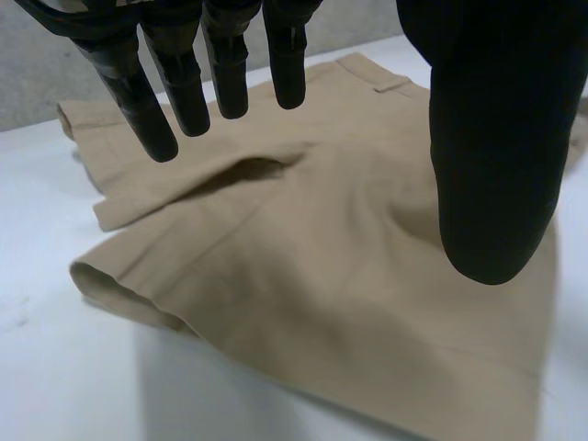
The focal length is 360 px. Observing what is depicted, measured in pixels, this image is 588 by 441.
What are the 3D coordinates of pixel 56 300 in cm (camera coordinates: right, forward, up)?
(-16.2, 24.2, -5.2)

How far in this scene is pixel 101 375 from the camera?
0.19 m

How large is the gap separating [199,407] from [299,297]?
7.7 cm

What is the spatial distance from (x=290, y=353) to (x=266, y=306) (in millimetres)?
34

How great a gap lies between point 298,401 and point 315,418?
1.1 cm

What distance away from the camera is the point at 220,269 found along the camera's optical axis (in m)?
0.24

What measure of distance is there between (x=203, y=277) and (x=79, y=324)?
0.08m

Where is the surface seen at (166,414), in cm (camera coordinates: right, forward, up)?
(-6.0, 16.8, -9.0)

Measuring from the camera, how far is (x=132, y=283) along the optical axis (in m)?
0.22

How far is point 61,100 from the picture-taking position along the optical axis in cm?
67.1

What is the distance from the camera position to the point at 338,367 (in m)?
0.18

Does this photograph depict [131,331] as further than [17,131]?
No

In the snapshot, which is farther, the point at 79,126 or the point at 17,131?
the point at 17,131

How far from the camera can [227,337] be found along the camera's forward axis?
196 mm

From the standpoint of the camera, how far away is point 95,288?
233 mm

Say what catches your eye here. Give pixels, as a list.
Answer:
- leg (322,276)

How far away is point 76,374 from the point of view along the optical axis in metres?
0.19
